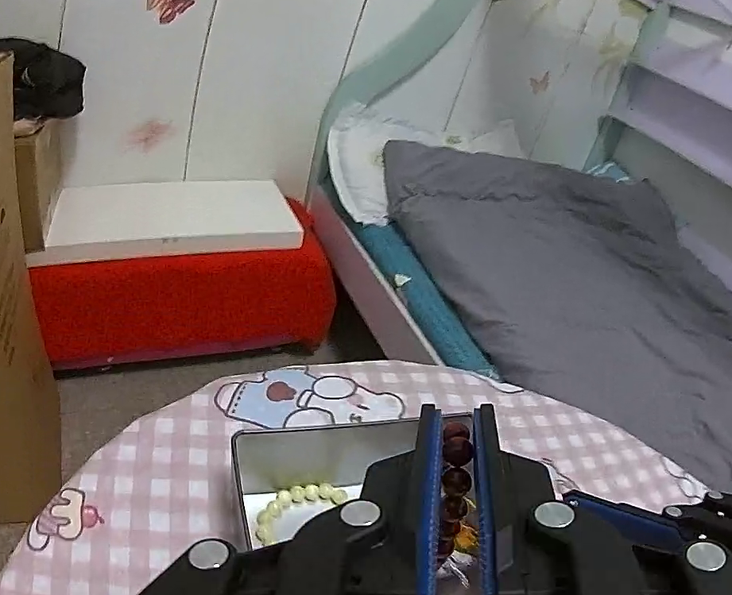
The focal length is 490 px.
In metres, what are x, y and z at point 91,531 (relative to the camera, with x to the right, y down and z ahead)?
(-0.163, 0.129, 0.225)

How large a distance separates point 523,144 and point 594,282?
80.0cm

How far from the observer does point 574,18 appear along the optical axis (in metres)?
1.362

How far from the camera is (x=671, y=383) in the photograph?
2.586 ft

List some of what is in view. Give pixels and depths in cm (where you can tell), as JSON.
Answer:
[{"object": "pale green bead bracelet", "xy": [297, 497]}, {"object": "tin", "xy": [327, 447], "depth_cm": 26.0}, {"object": "grey cover", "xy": [613, 300], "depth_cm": 98.2}, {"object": "dark red bead bracelet", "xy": [456, 483]}]

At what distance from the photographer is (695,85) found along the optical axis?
1.352 meters

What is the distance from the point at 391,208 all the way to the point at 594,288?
1.710ft

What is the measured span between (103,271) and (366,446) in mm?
909

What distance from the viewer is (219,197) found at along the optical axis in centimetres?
123.2

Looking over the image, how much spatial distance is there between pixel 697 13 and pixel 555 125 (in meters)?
0.743

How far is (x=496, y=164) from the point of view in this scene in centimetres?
128.9

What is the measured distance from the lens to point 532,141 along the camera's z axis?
1647 mm

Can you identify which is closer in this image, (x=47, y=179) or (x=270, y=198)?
(x=47, y=179)

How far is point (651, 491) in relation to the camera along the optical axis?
32.6cm

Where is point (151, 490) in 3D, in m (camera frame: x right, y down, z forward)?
(-0.133, 0.113, 0.259)

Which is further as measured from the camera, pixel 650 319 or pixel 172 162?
pixel 172 162

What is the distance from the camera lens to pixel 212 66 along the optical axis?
44.03 inches

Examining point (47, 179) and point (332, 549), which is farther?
point (47, 179)
